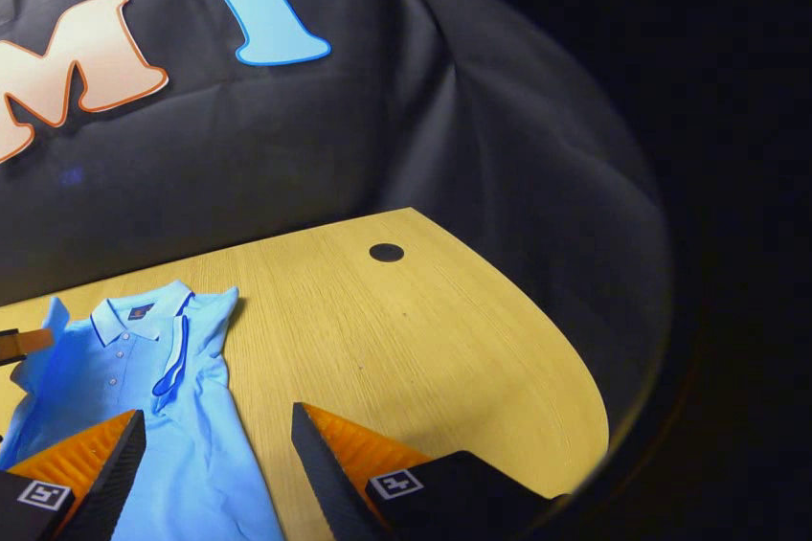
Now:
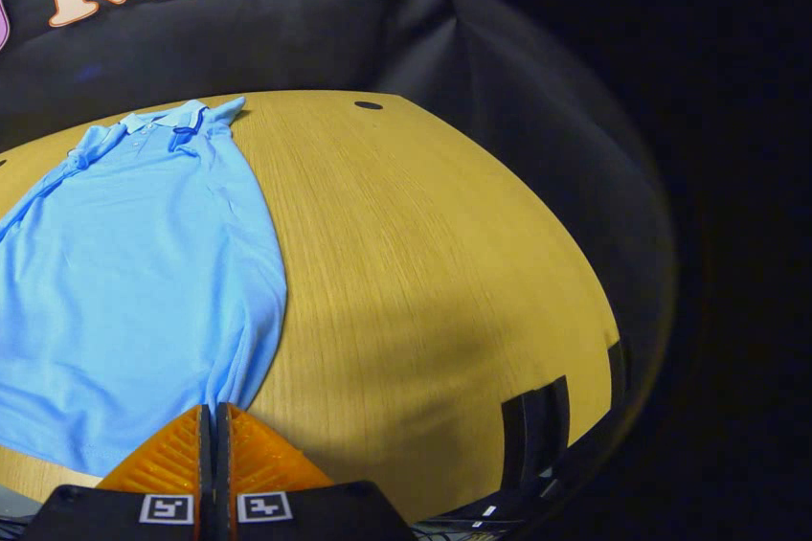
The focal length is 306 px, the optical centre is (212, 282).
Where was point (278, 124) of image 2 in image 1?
[284, 338]
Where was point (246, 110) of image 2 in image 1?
[241, 301]
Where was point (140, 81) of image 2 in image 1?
[108, 244]
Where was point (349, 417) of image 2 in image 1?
out of view
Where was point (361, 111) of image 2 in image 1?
[380, 272]
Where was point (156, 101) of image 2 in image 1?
[132, 265]
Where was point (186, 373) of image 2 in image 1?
out of view
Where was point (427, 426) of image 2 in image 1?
out of view
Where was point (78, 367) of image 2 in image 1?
out of view
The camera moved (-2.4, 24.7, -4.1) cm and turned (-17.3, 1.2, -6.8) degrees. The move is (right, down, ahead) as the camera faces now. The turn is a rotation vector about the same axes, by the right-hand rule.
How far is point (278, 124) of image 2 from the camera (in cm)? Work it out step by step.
Match in image 1: (284, 338)
Lens distortion: too large to triangulate
Depth ≈ 39.6 cm
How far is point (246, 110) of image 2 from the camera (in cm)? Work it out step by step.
Match in image 1: (241, 301)
Lens distortion: too large to triangulate
Depth ≈ 46.1 cm
